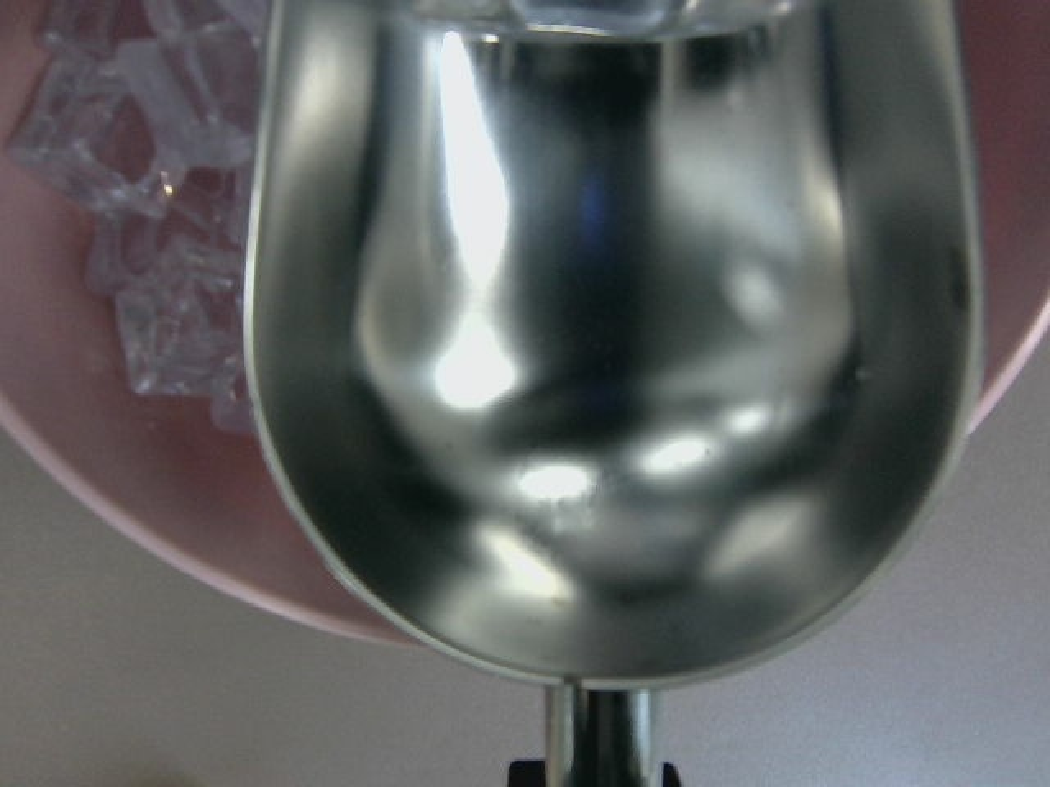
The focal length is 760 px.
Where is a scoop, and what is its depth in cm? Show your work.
Pixel: (614, 310)
Endpoints: (253, 393), (975, 393)
Apparent size = 975 - 253 = 722 px
Real size ≈ 11.6 cm
Depth = focal length · real size / apparent size = 760 · 11.6 / 722 = 12.2 cm
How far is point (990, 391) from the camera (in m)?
0.138
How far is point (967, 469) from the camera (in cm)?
24.8
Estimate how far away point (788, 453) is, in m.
0.127
